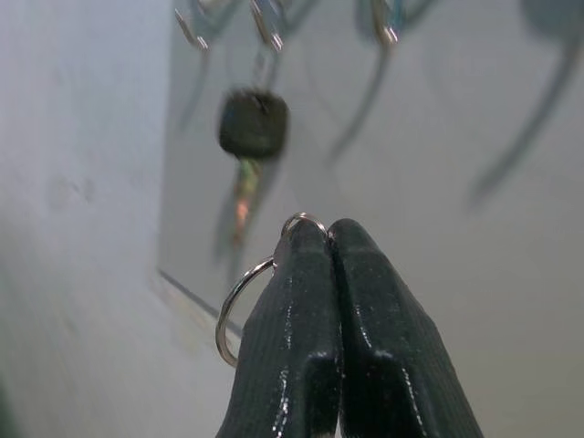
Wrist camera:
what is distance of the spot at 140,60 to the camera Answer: 27 centimetres
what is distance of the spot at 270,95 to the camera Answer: 18 centimetres
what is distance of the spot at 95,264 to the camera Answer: 39 centimetres
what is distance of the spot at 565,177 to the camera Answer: 12 centimetres
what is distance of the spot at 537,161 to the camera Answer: 12 centimetres
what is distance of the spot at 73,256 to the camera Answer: 43 centimetres
